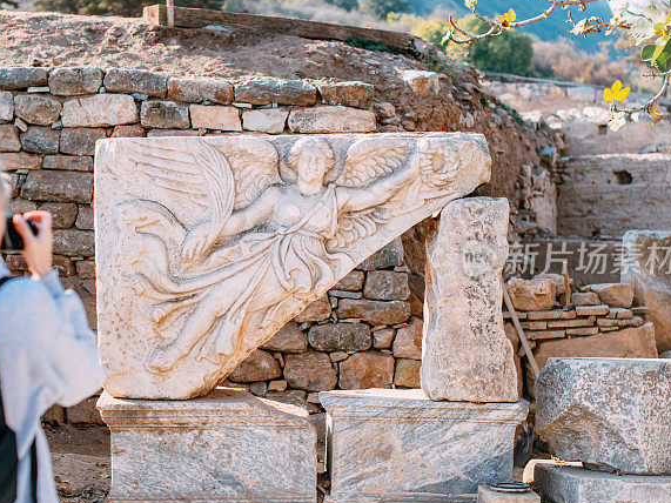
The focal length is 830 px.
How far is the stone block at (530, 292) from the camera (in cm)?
647.3
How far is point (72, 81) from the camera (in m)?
6.117
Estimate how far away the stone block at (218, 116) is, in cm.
623.8
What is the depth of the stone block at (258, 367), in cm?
611.3
